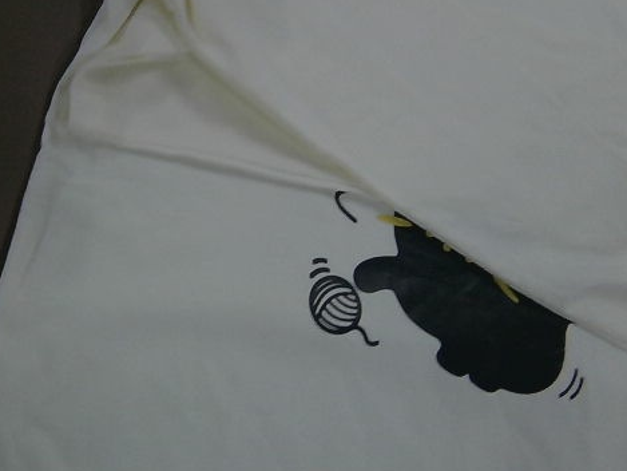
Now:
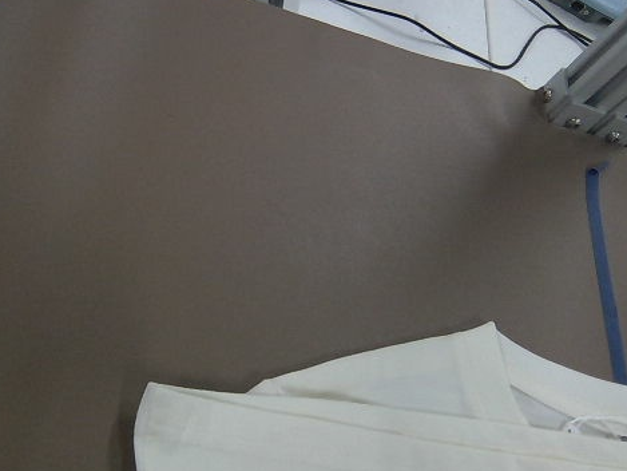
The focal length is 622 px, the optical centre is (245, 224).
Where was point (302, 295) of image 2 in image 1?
out of view
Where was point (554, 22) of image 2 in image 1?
out of view
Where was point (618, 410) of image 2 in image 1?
out of view
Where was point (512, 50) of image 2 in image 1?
out of view
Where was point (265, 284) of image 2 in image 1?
out of view
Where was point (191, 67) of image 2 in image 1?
out of view
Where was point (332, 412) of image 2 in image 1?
out of view
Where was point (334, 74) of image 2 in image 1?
out of view
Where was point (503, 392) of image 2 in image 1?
out of view
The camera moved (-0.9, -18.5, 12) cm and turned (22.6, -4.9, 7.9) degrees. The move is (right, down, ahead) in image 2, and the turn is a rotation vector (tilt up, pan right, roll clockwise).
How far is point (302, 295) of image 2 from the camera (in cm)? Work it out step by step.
Match in image 1: out of view, so can't triangulate
Depth ≈ 31.6 cm
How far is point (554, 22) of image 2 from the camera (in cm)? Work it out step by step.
Match in image 1: out of view, so can't triangulate
Depth ≈ 68.8 cm
